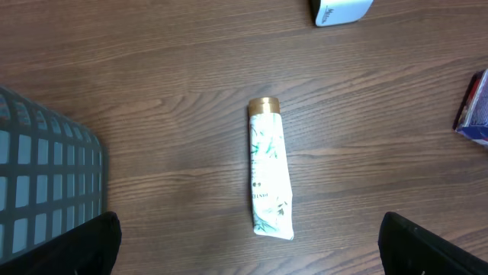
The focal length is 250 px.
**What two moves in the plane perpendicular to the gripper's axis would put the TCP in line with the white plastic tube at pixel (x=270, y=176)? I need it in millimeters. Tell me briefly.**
It's 36 millimeters to the right and 133 millimeters down.

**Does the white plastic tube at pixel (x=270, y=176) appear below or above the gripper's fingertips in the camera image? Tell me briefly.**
In the camera image, the white plastic tube at pixel (x=270, y=176) is above the gripper's fingertips.

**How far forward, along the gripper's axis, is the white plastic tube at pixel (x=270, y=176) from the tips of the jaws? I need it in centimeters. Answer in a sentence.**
Depth-wise, along the approach, the white plastic tube at pixel (x=270, y=176) lies in front of the fingers by 22.5 centimeters.

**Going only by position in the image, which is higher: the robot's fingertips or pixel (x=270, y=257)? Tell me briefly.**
In the image, the robot's fingertips appear higher than pixel (x=270, y=257).

